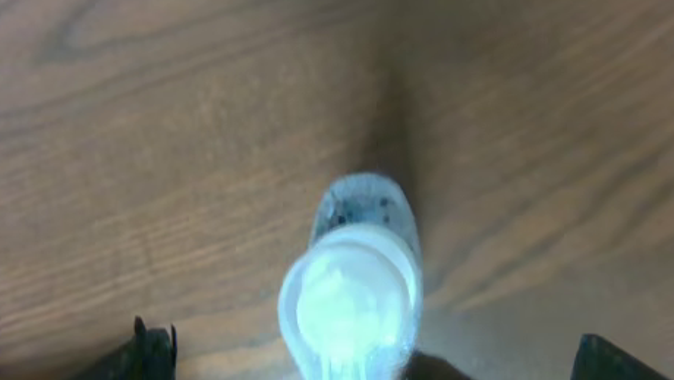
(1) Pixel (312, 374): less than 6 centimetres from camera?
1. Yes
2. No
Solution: 2.
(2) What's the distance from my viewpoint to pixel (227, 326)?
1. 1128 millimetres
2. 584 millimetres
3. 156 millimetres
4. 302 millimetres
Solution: 4.
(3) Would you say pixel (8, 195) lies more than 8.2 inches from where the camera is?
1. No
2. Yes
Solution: 2.
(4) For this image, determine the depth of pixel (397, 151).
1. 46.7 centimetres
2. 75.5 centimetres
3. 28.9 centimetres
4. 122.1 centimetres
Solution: 3.
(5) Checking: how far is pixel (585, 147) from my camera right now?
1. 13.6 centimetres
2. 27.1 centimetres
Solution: 2.
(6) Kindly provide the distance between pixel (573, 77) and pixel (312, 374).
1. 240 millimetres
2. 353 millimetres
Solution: 1.
